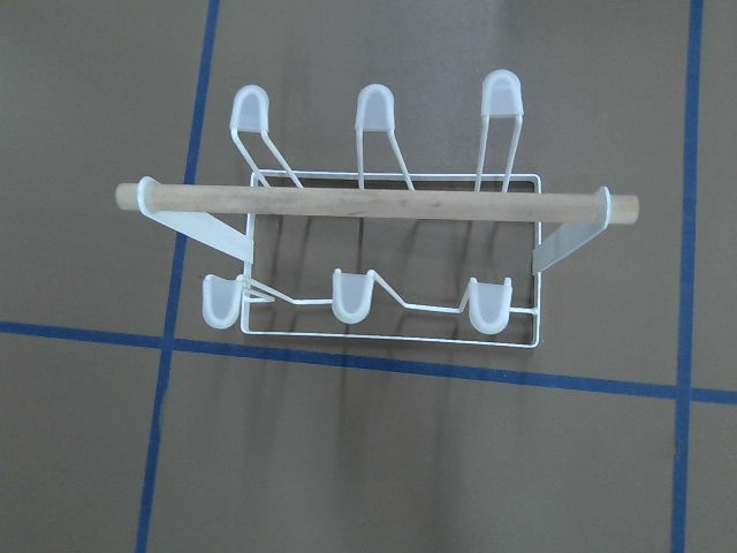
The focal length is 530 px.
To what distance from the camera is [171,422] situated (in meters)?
0.43

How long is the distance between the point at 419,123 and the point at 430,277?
0.412 feet

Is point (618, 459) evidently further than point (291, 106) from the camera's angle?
No

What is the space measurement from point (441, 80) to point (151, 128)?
0.25 meters

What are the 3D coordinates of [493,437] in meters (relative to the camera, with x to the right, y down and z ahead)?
(0.093, 0.122, 0.399)

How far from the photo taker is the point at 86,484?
1.407 feet

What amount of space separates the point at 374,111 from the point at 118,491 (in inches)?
14.23

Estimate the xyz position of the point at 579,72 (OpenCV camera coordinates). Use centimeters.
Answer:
(16.7, -16.1, 42.3)

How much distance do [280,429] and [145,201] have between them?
0.739 ft

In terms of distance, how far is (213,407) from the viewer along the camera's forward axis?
42.5 cm

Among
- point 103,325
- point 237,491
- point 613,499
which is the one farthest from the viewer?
point 103,325

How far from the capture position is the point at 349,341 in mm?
418

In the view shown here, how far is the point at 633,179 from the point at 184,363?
0.38 m

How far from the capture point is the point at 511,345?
39.7 centimetres

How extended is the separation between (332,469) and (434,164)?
0.25 m

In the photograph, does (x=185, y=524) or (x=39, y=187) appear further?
(x=39, y=187)

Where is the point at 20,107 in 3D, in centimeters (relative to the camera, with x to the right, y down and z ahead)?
(-31.3, -15.0, 47.4)

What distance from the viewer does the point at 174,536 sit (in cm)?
41.6

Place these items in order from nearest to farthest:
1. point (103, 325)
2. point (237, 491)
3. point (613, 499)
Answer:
point (613, 499) < point (237, 491) < point (103, 325)

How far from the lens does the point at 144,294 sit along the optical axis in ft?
1.45

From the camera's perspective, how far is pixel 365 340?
1.367 feet

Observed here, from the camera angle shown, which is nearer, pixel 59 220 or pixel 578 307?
pixel 578 307

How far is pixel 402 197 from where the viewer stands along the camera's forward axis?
9.83 inches
